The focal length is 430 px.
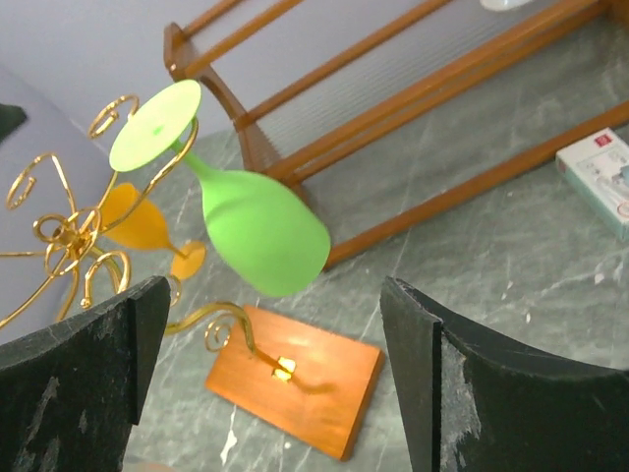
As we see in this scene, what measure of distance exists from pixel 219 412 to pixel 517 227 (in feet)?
1.38

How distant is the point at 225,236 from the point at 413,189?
34.0 cm

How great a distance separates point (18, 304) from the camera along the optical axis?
0.79 metres

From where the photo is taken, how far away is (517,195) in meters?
0.51

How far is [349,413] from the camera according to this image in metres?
0.44

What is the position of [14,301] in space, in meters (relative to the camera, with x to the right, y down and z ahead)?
(-0.579, 0.126, 0.782)

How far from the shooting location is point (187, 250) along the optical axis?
0.73 meters

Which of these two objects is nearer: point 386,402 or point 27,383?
point 27,383

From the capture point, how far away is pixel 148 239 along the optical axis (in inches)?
24.30

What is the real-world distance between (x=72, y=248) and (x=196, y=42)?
0.889 feet

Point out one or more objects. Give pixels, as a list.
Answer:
- glass (264,231)

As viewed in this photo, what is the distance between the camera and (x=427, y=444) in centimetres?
10.2

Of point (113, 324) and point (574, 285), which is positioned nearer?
point (113, 324)

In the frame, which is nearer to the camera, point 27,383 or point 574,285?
point 27,383

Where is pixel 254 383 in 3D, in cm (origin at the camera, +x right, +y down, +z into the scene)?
(-7.4, 17.9, 51.2)

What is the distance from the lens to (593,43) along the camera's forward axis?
0.57 metres

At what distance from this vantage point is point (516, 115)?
1.850 ft

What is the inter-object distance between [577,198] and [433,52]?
22.2 centimetres
